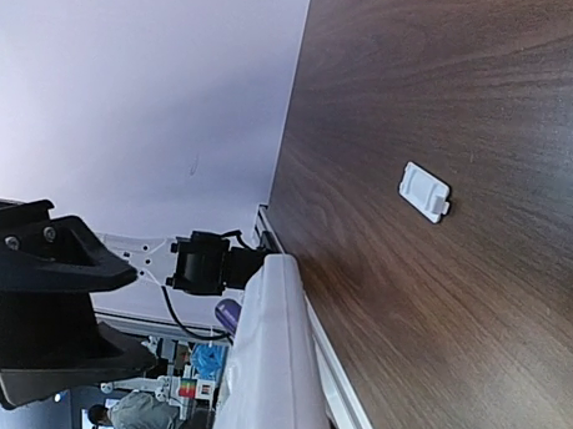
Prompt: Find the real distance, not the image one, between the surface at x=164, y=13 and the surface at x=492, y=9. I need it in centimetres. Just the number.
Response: 62.1

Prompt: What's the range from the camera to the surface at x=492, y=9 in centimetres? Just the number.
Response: 20.8

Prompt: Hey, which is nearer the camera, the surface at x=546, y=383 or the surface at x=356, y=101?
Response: surface at x=546, y=383

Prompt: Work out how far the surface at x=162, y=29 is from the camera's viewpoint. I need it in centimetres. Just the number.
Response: 68.0

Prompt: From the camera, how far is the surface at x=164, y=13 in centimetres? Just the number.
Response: 67.1

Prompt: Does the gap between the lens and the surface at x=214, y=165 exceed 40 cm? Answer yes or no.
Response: yes

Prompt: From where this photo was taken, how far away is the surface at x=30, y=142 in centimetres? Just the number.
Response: 69.1

